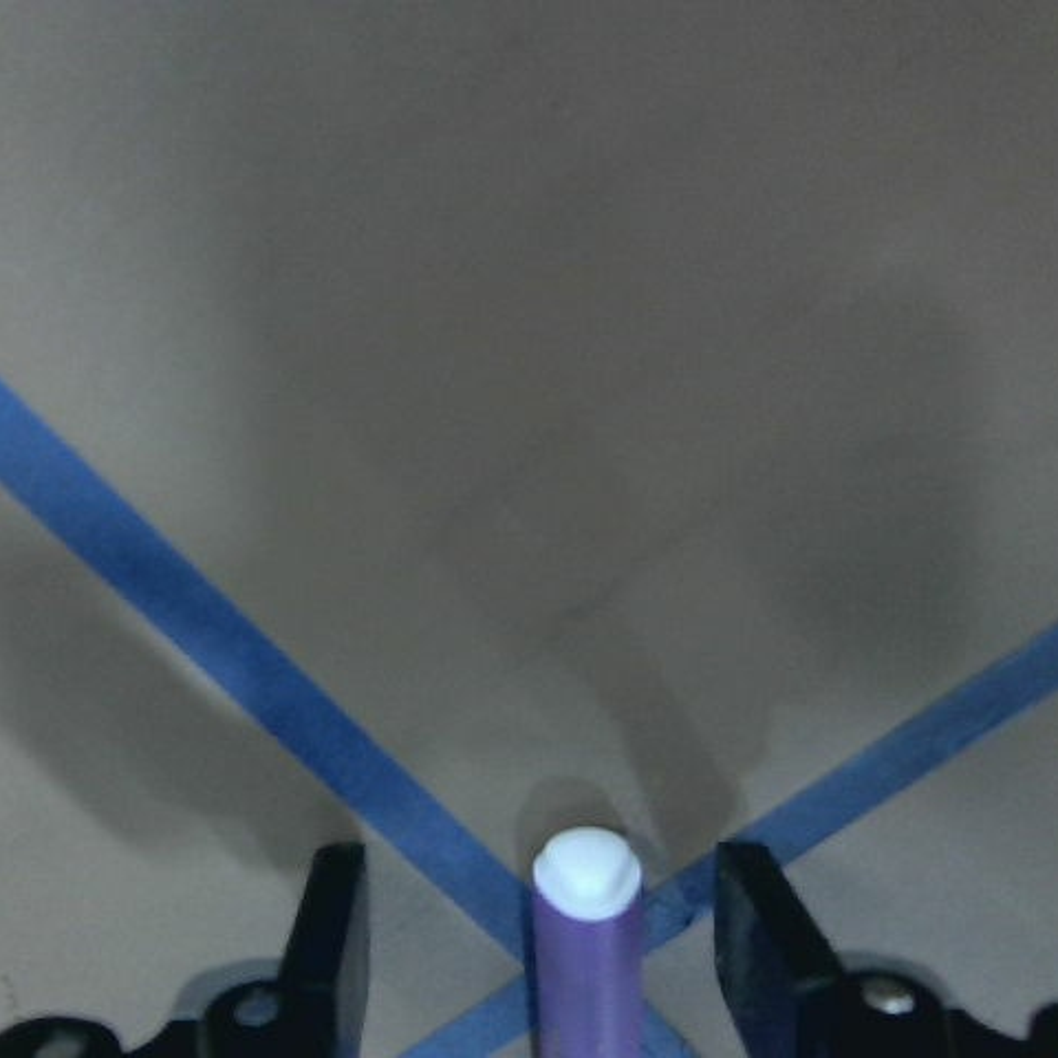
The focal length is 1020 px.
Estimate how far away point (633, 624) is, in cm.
13.9
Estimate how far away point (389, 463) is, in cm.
12.9
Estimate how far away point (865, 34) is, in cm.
11.3
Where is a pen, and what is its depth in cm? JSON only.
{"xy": [587, 946], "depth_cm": 14.0}
